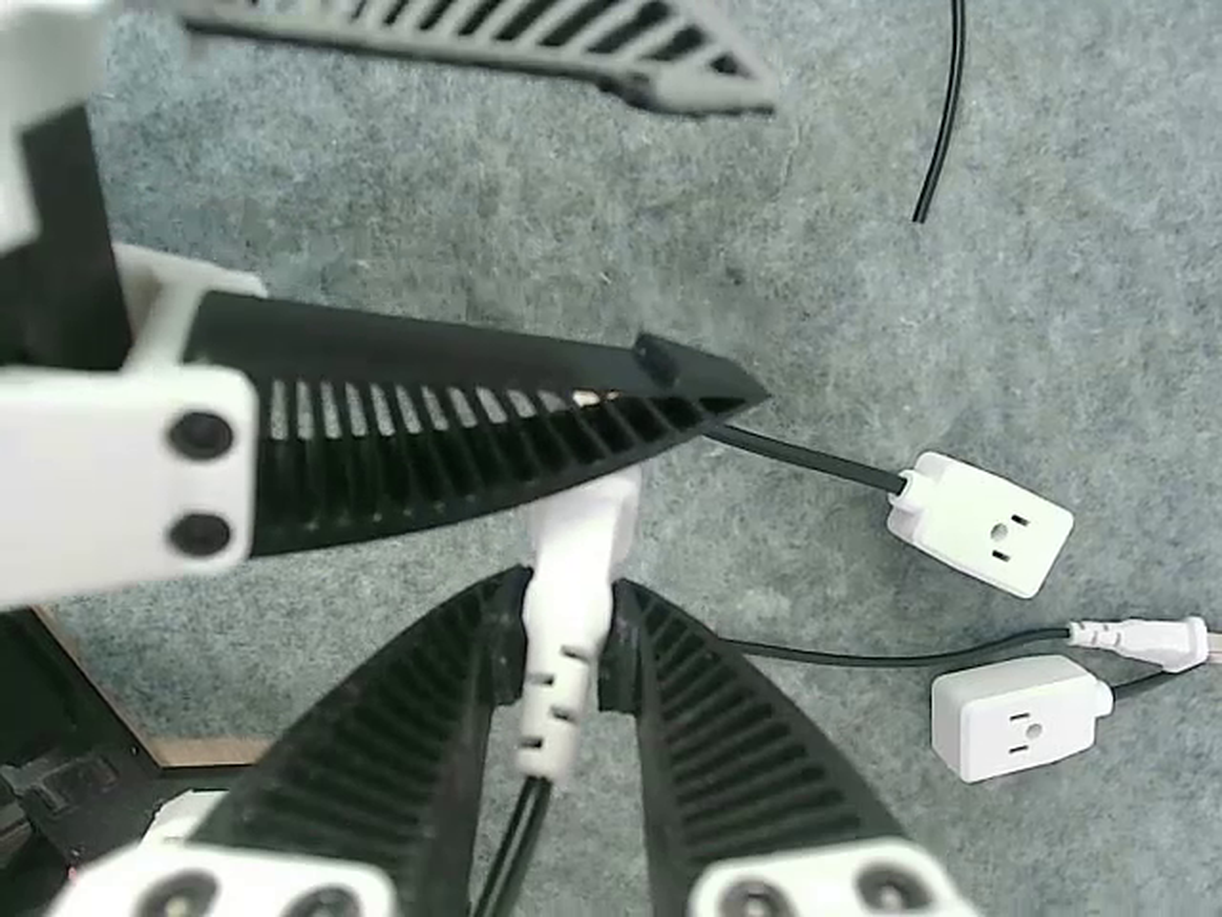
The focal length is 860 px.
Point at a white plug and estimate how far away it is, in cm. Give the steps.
Position in the image: (558, 669)
Edge pixels: (524, 612), (610, 628)
Size in pixels = sqrt((610 - 524)^2 + (628 - 612)^2) = 87 px
True size: about 1.1 cm
Depth = focal length * true size / size in pixels = 860 * 1.1 / 87 = 10.9 cm
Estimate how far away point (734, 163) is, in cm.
24.3
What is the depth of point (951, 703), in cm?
27.4
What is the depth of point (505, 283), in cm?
24.3
